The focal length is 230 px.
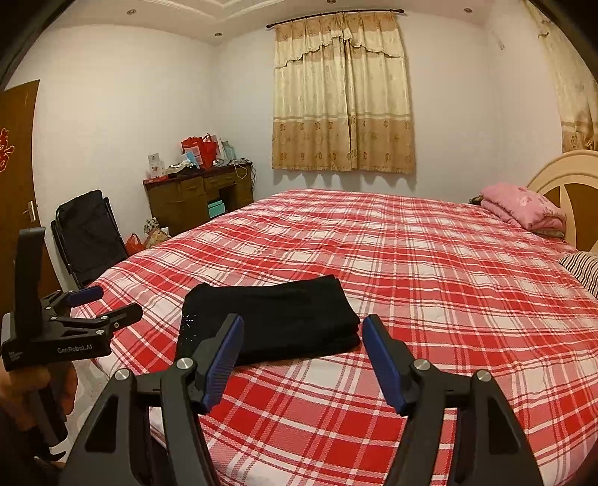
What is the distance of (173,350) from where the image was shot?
0.985 feet

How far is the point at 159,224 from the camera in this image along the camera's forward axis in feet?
6.015

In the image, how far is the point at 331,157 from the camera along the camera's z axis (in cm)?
208.3

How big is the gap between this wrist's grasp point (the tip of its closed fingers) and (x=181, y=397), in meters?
0.082

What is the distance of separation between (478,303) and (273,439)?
1.401 ft

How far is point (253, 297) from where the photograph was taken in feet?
1.235

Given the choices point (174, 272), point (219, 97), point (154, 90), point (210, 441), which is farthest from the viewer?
point (219, 97)

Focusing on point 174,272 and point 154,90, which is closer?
point 174,272

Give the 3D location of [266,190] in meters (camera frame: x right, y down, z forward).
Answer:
(-0.400, -0.762, 2.552)

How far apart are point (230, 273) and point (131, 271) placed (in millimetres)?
291

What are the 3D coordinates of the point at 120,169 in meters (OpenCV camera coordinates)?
(-1.584, -0.763, 1.422)

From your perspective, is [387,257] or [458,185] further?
[458,185]

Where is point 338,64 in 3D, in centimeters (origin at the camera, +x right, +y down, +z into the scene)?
(35.9, -185.9, 160.7)

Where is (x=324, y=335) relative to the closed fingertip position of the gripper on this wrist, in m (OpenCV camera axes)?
(0.031, 0.071, 0.168)

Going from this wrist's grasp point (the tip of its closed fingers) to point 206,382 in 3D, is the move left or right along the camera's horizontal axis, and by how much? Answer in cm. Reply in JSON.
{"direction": "left", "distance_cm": 3.7}

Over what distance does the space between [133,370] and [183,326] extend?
11.8 centimetres

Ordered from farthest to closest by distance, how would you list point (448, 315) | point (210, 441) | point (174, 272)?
point (174, 272)
point (448, 315)
point (210, 441)

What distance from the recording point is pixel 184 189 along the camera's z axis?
1658mm

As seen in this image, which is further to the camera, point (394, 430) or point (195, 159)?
point (195, 159)

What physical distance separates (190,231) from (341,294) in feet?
2.089

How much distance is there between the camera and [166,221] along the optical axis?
1786mm

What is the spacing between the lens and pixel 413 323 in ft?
1.088

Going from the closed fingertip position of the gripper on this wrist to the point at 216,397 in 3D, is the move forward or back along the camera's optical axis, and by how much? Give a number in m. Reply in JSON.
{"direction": "back", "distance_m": 0.055}

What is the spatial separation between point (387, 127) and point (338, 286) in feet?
6.569

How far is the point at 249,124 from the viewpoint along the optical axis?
89.72 inches

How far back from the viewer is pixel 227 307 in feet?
1.161

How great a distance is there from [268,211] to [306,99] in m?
1.687
